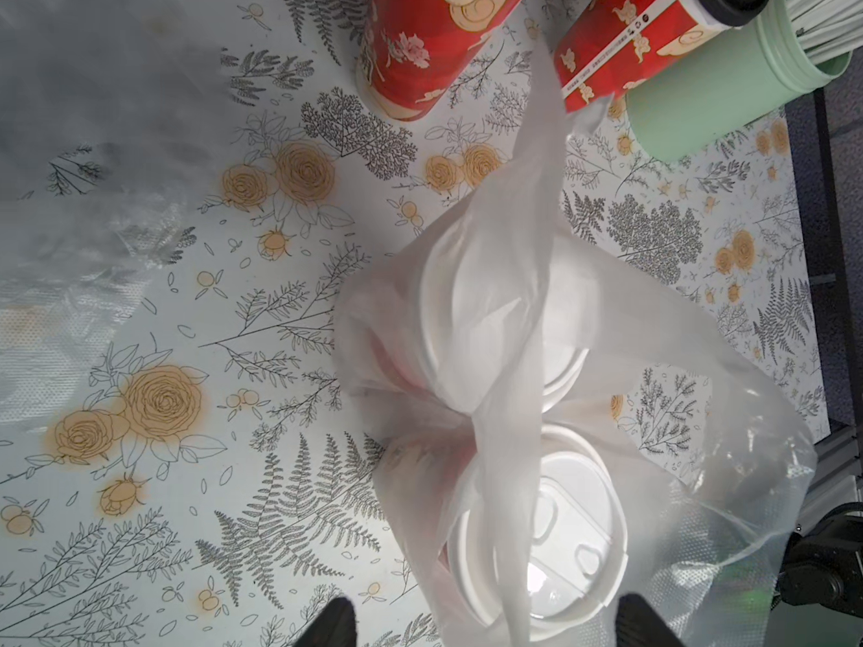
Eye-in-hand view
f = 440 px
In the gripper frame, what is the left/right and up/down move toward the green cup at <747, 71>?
It's 22.0 centimeters right and 13.0 centimeters up.
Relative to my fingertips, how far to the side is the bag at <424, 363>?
Looks like 2.3 centimeters left.
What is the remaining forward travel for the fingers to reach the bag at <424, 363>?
Roughly 10.0 centimeters ahead of the tips.
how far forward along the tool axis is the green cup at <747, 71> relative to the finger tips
That'd be 36.0 centimeters.
